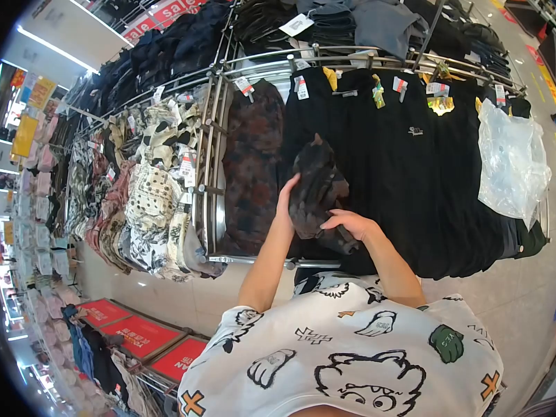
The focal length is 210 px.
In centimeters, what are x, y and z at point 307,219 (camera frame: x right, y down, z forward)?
(6.4, 2.4, 45.7)

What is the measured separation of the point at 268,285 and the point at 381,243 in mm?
266

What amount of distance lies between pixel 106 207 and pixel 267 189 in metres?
0.806

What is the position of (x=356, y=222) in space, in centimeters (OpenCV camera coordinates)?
(17.2, 3.1, 44.6)

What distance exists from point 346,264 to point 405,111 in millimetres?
540

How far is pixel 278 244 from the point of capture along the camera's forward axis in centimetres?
48.7

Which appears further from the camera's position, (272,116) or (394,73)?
(272,116)

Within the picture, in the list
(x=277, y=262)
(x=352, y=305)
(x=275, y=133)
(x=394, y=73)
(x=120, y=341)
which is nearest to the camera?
(x=352, y=305)

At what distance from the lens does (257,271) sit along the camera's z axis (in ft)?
1.535

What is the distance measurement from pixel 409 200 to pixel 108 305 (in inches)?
114.59

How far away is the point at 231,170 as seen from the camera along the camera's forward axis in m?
0.784

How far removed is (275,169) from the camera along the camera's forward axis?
74.8 centimetres

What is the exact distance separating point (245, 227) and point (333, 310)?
0.453 meters

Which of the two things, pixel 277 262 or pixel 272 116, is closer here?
pixel 277 262

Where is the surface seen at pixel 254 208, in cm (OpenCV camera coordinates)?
(-8.5, 0.0, 75.6)

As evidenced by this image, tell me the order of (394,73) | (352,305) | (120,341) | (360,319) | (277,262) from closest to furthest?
(360,319)
(352,305)
(277,262)
(394,73)
(120,341)

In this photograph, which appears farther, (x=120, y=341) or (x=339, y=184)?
(x=120, y=341)

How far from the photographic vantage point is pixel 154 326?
152.0cm

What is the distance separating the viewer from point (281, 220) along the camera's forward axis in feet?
1.634

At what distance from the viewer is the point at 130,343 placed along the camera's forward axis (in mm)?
1120

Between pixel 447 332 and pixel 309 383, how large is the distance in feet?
0.660

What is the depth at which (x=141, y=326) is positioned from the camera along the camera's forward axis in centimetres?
146.4

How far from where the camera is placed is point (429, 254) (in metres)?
0.508
